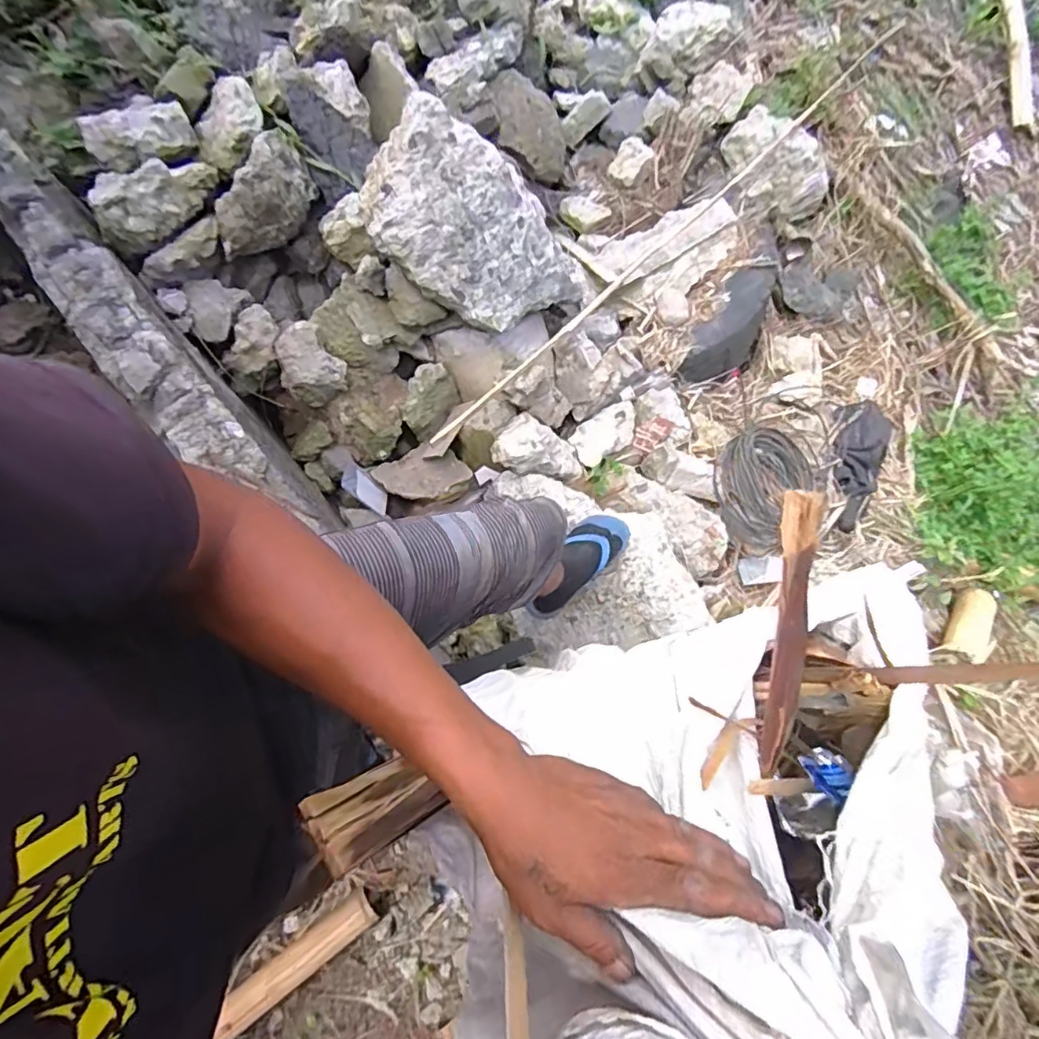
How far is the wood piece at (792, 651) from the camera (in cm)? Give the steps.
Edge pixels: (801, 490), (773, 773)
Physical size ≈ 18.4 cm
Size in the image = √((801 − 773)² + (773 − 490)²) = 284 px
Focal length ≈ 560 px
Depth = focal length × physical size ÷ size in the image = 560 × 18.4 ÷ 284 = 36.3 cm
